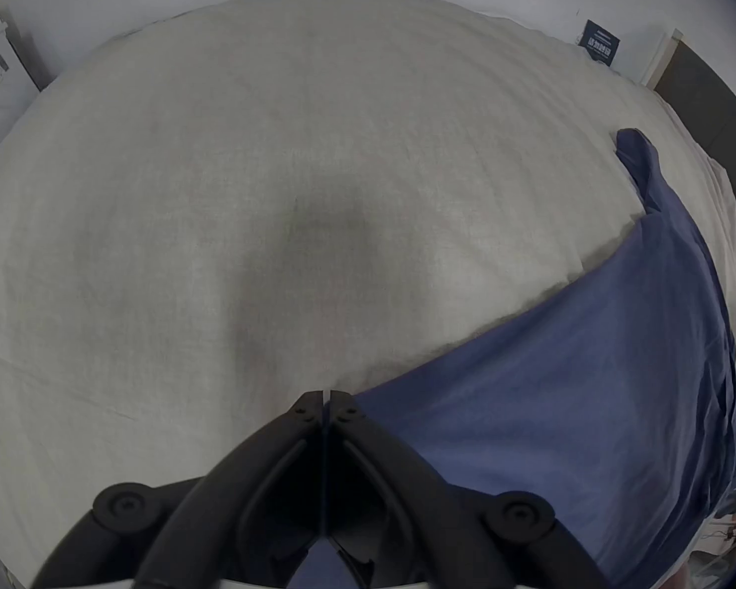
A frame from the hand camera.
Input: The spot at [157, 480] and the spot at [292, 92]: distance in cm? Digits only.
Output: 30.1
Input: How far back from the lens is the spot at [292, 92] in cm? Digits only.
Output: 19.9
Input: distance from camera to the spot at [419, 146] in cm? Digits only.
Output: 18.4
